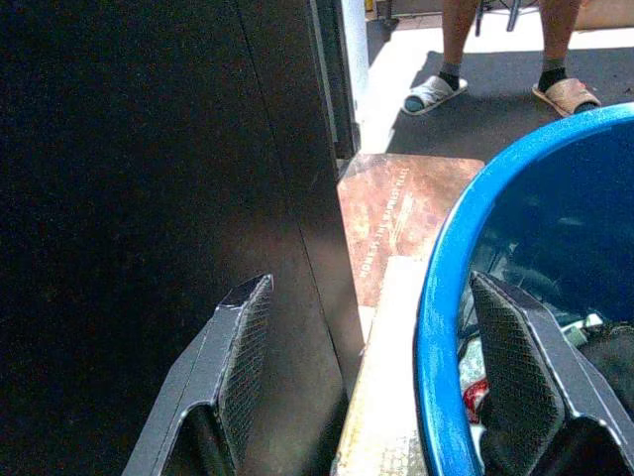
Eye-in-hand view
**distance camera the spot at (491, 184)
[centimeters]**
About 18.7 centimeters

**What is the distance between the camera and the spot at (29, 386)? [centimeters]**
About 13.2 centimeters

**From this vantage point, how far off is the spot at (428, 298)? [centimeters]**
About 15.9 centimeters

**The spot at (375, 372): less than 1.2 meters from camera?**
Yes

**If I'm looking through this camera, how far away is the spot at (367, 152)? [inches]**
About 47.9 inches

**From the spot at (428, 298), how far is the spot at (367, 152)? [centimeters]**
About 110.0 centimeters

